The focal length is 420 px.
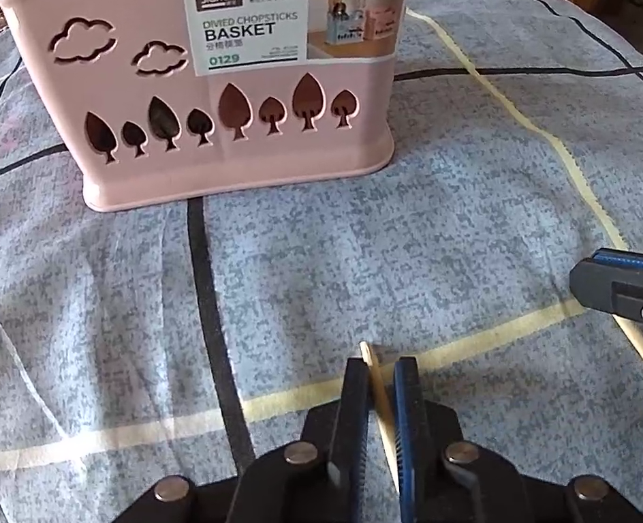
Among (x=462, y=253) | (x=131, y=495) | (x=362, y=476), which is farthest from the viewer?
(x=462, y=253)

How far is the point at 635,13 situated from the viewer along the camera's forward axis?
2.119 m

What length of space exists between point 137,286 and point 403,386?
0.330 feet

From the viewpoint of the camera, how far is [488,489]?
6.4 cm

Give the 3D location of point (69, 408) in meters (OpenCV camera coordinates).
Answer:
(-0.088, 0.049, 0.118)

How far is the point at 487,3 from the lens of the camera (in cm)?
29.4

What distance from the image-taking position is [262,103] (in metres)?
0.146

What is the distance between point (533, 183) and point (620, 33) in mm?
2955

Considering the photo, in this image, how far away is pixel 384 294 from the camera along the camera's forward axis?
14.1 centimetres

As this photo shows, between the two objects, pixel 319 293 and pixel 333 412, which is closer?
pixel 333 412

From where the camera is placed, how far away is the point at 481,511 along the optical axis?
5.9 cm

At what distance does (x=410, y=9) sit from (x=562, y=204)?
8.12 inches

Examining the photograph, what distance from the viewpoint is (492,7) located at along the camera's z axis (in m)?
0.287

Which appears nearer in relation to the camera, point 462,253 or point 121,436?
point 121,436

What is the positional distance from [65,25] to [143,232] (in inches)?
3.40

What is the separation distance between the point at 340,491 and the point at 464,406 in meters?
0.062

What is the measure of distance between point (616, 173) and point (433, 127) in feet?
0.324

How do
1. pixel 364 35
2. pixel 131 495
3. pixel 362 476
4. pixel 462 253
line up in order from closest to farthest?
pixel 362 476, pixel 131 495, pixel 364 35, pixel 462 253

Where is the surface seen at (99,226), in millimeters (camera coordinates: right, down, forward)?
(-96, -15, 162)

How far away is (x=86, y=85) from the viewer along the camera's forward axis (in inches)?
4.84

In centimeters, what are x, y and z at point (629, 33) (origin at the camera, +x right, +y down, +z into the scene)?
(205.6, -160.4, 198.3)

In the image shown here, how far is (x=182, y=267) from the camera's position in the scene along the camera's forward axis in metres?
0.148

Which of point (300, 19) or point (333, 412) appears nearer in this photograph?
point (333, 412)
